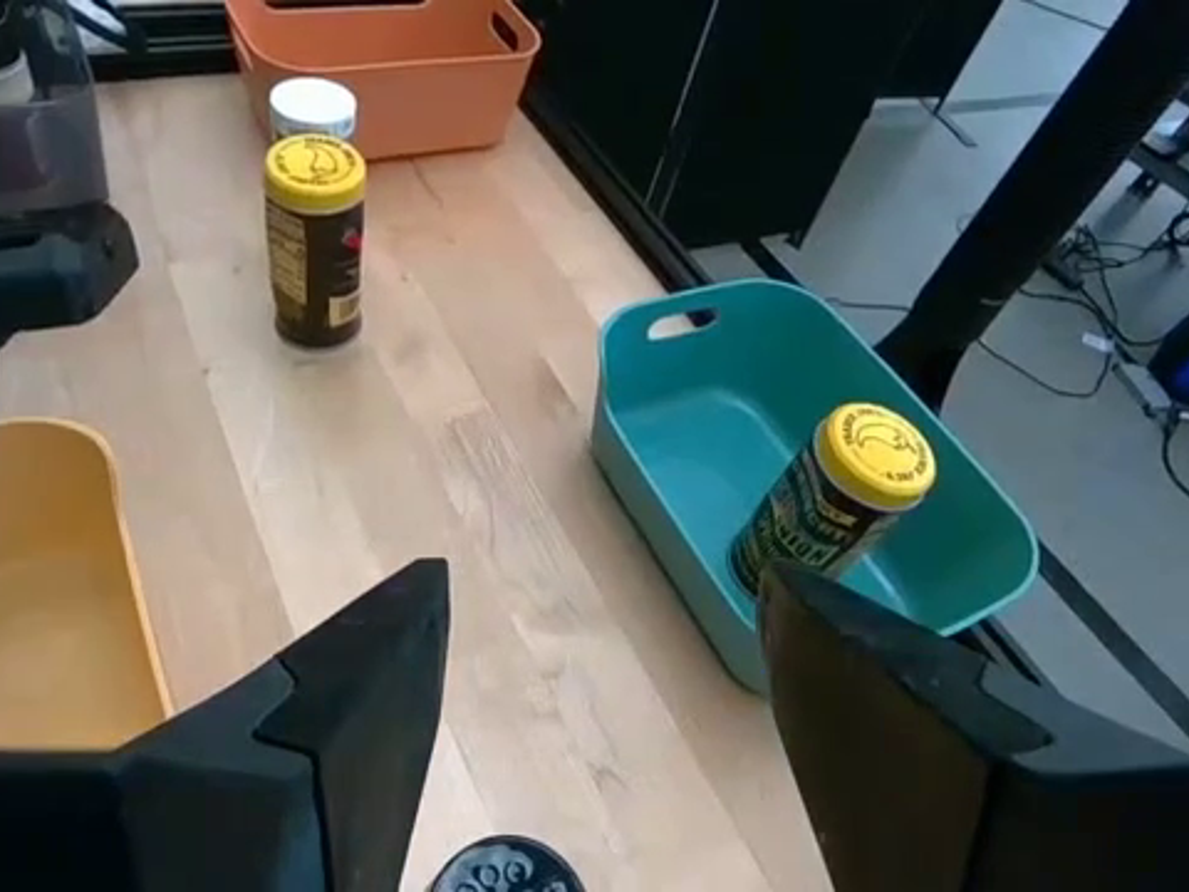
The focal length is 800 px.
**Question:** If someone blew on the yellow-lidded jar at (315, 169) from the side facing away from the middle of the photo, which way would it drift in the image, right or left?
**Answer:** Right.

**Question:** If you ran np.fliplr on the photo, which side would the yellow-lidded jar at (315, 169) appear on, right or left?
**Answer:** Right.

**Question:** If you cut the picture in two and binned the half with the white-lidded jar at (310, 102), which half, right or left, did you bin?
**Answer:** Left.

